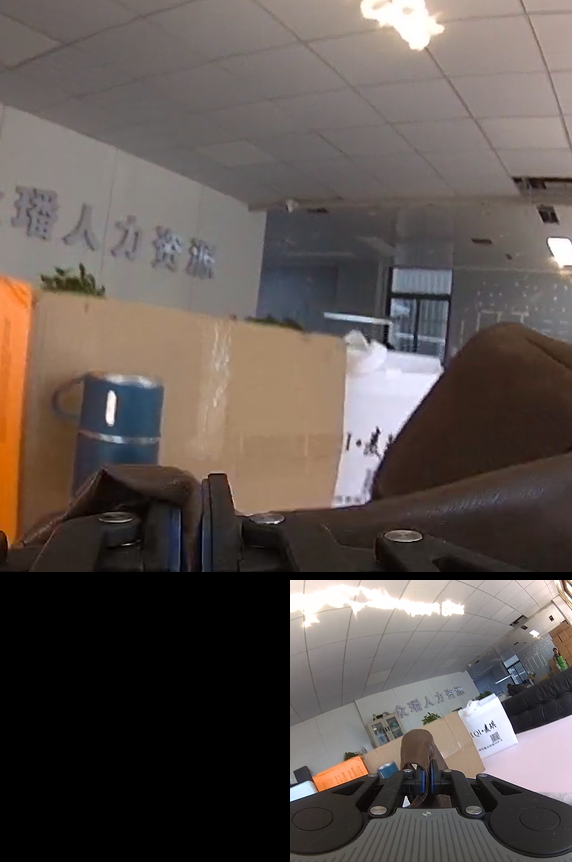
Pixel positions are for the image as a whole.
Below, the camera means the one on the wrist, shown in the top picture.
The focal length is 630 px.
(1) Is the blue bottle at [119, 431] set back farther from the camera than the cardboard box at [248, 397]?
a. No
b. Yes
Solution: a
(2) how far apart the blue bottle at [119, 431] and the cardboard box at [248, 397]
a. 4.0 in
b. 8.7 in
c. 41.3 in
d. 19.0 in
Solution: b
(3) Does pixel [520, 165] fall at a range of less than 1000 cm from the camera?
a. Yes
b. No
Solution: a
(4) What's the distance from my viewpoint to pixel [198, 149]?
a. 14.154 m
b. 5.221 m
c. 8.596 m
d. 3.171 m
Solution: b
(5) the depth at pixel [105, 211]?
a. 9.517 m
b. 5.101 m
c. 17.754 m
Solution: b
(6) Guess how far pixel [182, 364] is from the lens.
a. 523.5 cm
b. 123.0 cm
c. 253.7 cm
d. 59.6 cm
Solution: d
